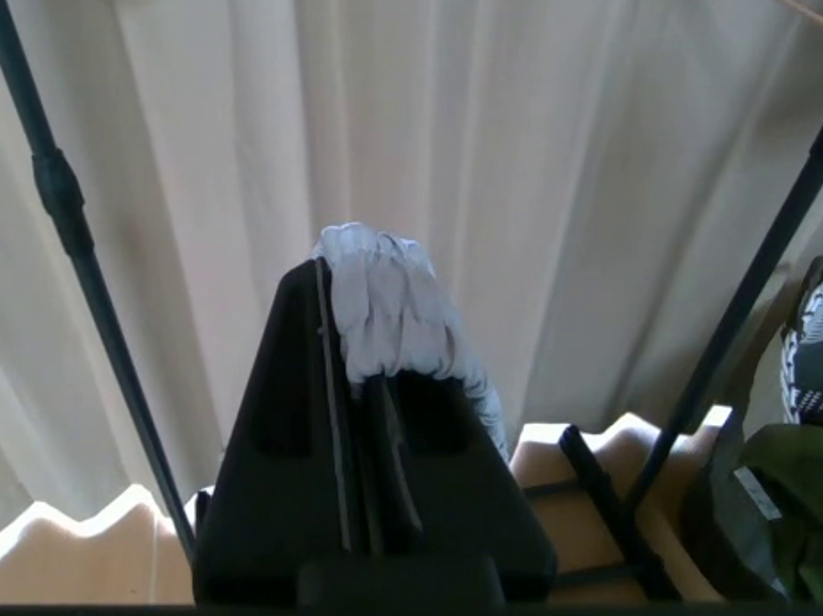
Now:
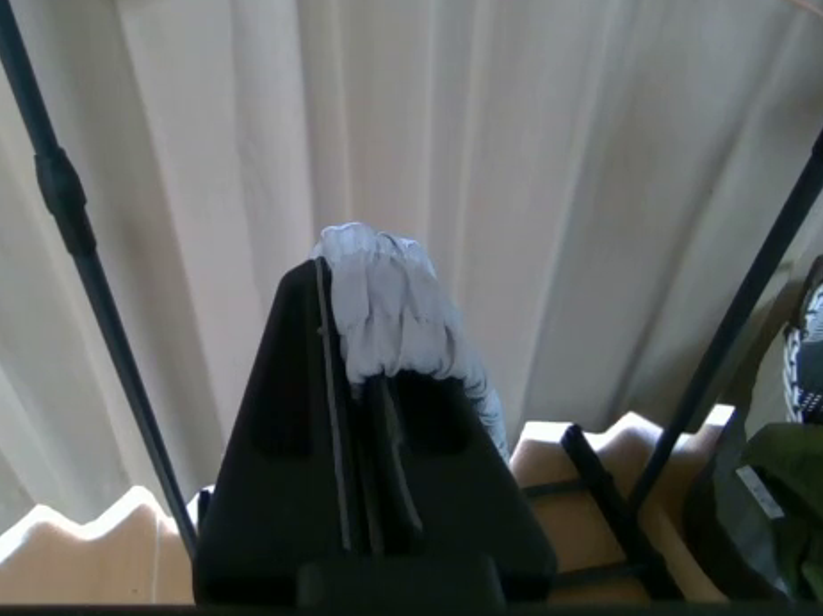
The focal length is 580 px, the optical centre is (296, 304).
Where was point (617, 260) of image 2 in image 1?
[615, 261]
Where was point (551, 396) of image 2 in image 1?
[550, 396]
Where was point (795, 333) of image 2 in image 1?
[792, 335]
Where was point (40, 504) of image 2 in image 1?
[37, 501]
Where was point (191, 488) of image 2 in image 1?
[189, 489]
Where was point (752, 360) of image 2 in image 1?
[749, 361]
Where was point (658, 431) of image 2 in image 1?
[656, 432]
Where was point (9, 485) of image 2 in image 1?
[7, 481]
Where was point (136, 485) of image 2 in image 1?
[134, 483]
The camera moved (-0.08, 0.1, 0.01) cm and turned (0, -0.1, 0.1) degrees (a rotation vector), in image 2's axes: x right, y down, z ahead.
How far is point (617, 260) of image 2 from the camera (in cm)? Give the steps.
Match in image 1: (615, 261)
Lens distortion: small
Without the rotation = (615, 261) rotated by (0, 0.1, -0.1) degrees = (616, 260)
Parallax in x = 616 - 617 = -1 px, too small to triangulate
Estimated depth ≈ 87.7 cm
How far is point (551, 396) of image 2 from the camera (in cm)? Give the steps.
Match in image 1: (550, 396)
Lens distortion: small
Without the rotation = (550, 396) rotated by (0, 0.1, -0.1) degrees = (551, 396)
Parallax in x = 551 - 551 = 0 px, too small to triangulate
Estimated depth ≈ 109.7 cm
